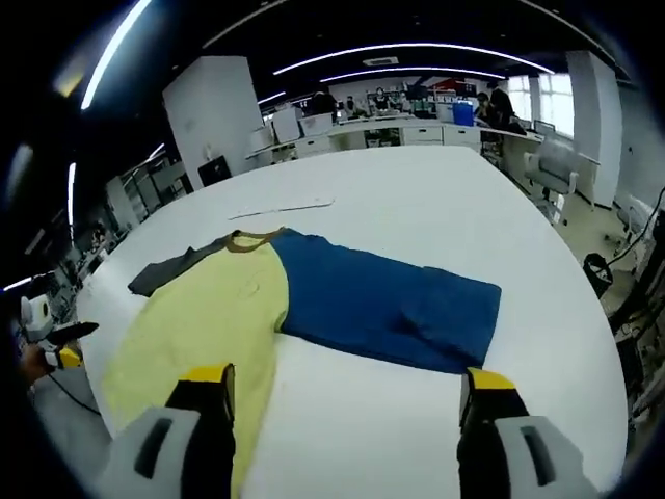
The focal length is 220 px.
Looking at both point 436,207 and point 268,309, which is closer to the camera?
point 268,309

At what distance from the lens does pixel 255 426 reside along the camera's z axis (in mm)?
139

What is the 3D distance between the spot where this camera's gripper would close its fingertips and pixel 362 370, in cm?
5.6

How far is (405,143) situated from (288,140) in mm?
1253

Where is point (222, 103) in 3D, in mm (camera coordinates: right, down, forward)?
(-1523, -2092, 1871)

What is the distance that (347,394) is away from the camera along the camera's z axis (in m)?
0.16

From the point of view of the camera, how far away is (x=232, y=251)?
364mm

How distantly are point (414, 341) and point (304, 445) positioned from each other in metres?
0.13

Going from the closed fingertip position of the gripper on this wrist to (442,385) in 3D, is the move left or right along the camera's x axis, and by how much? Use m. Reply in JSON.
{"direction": "right", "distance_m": 0.069}

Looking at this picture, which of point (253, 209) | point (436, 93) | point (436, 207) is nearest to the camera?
point (436, 207)

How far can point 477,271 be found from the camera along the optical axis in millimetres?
229

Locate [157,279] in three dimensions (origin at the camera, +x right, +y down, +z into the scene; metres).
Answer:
(-0.426, 0.025, 0.370)

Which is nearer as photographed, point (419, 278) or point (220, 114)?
point (419, 278)

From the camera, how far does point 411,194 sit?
0.42m

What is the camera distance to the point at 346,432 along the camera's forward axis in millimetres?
132

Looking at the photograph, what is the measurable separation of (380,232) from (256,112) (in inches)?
131.98

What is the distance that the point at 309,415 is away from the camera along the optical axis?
14.7 centimetres

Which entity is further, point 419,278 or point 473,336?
point 419,278

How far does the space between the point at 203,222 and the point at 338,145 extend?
2089 millimetres

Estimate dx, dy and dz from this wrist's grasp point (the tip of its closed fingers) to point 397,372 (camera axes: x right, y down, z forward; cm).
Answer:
(3.4, 3.2, 3.7)

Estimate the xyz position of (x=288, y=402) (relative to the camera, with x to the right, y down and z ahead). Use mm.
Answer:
(-47, 115, 158)

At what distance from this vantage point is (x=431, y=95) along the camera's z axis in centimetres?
374.6

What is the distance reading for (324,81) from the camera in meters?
4.32

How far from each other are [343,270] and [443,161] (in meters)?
0.57

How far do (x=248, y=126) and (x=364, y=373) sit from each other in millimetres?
3319

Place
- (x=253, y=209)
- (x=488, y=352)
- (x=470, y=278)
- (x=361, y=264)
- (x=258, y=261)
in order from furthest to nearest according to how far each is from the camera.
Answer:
(x=253, y=209) > (x=258, y=261) > (x=361, y=264) > (x=470, y=278) > (x=488, y=352)

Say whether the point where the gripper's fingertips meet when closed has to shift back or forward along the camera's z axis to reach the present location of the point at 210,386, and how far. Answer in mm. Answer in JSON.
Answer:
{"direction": "back", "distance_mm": 56}
